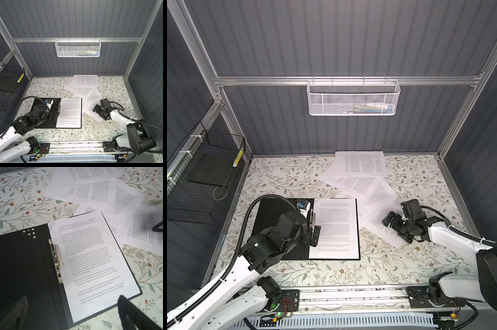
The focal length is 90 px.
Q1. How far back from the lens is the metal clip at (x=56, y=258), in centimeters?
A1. Approximately 27.7 cm.

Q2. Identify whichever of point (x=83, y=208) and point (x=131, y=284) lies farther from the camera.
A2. Point (x=83, y=208).

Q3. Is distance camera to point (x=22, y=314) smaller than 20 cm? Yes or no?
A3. Yes.

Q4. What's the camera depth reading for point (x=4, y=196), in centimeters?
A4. Approximately 33.8 cm.

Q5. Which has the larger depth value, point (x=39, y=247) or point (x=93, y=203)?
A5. Point (x=93, y=203).

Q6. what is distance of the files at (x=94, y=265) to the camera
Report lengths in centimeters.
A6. Approximately 29.6 cm.

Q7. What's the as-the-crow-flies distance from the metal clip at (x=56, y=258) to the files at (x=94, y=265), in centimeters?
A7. Approximately 12.0 cm.

